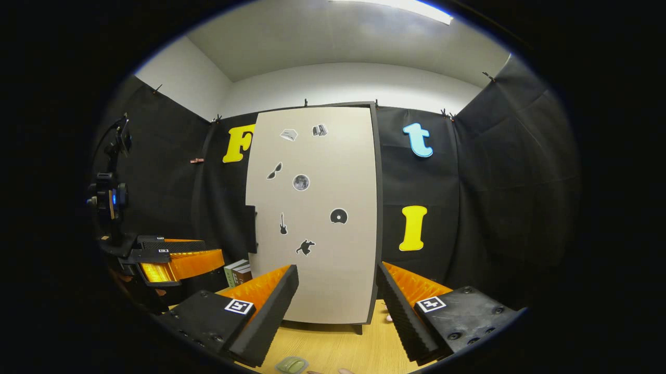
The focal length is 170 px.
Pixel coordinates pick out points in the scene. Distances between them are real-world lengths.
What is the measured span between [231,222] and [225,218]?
4.8 cm

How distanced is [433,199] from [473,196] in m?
0.256

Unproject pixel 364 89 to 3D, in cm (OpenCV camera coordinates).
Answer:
(23.4, -90.0, 106.5)

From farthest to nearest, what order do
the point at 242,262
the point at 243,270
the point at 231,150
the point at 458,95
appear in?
the point at 458,95 > the point at 231,150 > the point at 242,262 > the point at 243,270

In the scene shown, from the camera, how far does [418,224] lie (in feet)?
2.830

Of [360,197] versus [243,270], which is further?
[243,270]

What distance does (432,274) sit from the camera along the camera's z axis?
0.821 m

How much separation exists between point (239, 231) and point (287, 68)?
1.705 m

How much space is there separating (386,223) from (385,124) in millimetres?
683

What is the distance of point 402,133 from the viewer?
0.916 metres

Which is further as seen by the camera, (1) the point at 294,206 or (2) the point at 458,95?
(2) the point at 458,95

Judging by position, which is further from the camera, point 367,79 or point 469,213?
point 367,79

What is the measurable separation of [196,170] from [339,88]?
1.244 metres

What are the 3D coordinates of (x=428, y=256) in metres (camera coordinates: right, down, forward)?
(0.578, 0.456, 0.838)

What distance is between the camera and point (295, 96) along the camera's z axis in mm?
1105

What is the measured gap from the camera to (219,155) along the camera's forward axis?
830mm

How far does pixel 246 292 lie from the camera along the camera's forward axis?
8.5 centimetres

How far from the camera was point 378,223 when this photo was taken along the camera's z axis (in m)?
0.398

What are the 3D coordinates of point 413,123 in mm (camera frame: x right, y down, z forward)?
(519, -499, 921)

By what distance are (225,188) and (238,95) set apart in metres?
1.109

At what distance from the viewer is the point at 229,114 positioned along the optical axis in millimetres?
1098

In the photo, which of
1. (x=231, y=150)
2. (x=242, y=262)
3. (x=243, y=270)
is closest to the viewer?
(x=243, y=270)

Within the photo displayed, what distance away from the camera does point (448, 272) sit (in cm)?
78.8
